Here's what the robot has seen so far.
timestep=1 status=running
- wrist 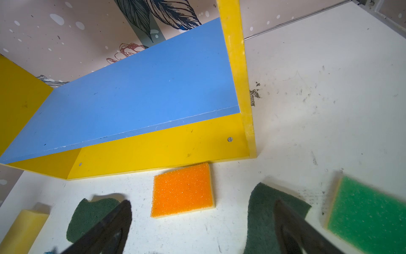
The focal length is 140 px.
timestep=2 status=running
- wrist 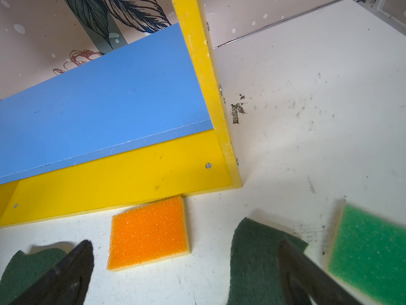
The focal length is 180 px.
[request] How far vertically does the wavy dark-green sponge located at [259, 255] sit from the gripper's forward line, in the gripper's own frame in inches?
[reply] down: 3.9
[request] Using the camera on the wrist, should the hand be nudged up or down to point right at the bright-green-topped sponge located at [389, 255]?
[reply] down
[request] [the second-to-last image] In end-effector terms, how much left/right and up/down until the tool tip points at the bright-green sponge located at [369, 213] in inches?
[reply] right: 7.5 and down: 2.7
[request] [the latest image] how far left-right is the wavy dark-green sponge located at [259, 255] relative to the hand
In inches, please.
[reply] right: 3.1
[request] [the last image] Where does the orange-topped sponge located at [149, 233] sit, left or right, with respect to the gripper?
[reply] left
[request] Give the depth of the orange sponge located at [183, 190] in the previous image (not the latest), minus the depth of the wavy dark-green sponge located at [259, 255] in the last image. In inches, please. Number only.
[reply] 2.2
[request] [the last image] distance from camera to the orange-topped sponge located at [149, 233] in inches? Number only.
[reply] 10.0
